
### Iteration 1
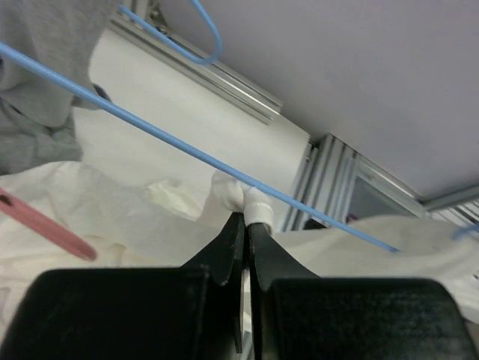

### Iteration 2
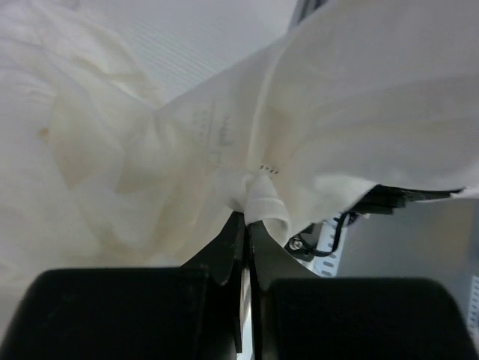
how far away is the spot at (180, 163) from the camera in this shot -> About 223 millimeters.
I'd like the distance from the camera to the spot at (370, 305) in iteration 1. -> It's about 32 millimeters away.
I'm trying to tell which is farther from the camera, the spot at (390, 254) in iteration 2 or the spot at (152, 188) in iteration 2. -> That's the spot at (390, 254) in iteration 2.
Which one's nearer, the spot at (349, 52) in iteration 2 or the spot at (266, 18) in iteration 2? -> I'd say the spot at (349, 52) in iteration 2.
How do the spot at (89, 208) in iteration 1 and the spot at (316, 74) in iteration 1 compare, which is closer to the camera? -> The spot at (89, 208) in iteration 1 is closest.
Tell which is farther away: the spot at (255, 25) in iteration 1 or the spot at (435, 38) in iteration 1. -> Probably the spot at (255, 25) in iteration 1.
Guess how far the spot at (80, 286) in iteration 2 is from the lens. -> I'd say 34 millimeters.
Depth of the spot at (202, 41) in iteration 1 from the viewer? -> It's 535 millimeters away.
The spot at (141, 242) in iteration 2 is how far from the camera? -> 219 millimeters.
